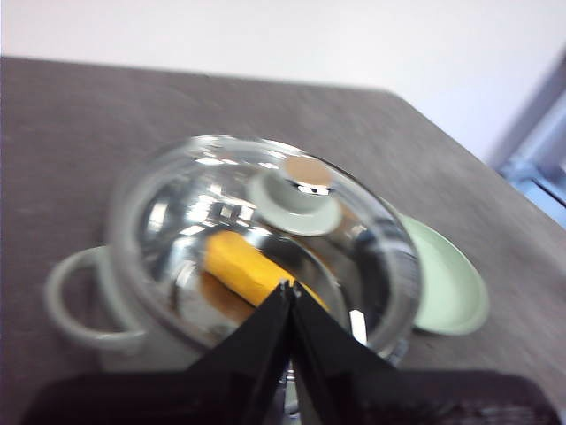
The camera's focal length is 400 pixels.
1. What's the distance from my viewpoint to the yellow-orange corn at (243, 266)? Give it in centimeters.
35.7cm
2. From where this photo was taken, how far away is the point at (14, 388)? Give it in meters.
0.300m
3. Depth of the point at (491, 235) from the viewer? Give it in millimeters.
692mm
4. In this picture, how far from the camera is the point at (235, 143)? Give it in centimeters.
37.4cm
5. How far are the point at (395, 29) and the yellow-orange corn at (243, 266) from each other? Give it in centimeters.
88.6cm
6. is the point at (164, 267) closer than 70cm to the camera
Yes
